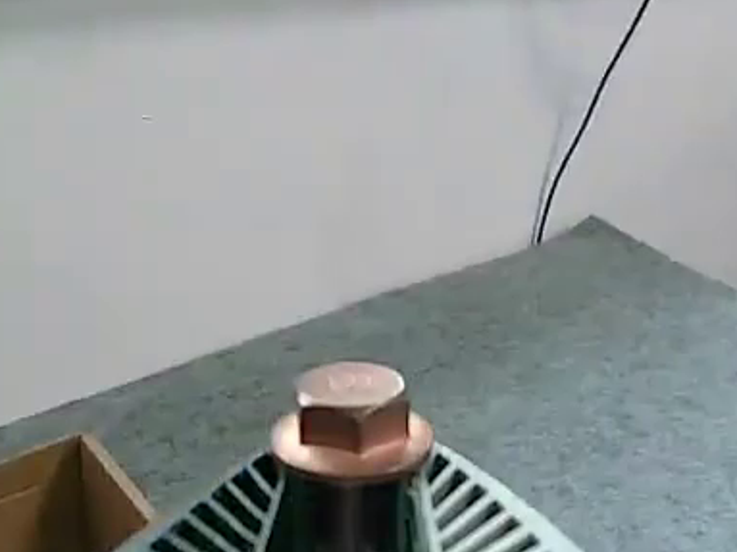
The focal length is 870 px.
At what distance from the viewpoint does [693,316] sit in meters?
0.619

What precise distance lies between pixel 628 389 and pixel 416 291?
178 mm

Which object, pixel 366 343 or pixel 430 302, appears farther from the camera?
pixel 430 302

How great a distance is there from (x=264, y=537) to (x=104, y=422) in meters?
0.404

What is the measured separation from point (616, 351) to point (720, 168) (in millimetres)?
402

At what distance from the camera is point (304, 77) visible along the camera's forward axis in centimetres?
52.0

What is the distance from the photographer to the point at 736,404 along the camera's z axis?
1.694ft

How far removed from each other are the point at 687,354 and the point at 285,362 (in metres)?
0.264

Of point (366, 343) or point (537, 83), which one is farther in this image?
point (537, 83)

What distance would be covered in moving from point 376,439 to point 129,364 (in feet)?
1.402

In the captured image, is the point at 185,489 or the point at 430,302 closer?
the point at 185,489

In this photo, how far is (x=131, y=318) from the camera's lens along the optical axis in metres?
0.503

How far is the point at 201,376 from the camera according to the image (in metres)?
0.527

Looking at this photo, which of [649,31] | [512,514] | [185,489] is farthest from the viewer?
[649,31]

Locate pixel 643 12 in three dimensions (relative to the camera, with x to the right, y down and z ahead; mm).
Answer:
(220, -210, 707)

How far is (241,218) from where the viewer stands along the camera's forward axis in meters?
0.527

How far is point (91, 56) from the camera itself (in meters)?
0.434

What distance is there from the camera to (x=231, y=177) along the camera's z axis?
51.3 cm

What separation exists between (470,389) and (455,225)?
0.171 meters

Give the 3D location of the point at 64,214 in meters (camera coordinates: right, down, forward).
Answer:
(-0.157, -0.032, 0.454)

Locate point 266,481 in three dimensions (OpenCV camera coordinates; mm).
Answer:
(-14, 28, 116)

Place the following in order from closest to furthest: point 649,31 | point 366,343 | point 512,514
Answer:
point 512,514 → point 366,343 → point 649,31

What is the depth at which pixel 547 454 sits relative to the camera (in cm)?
46.5
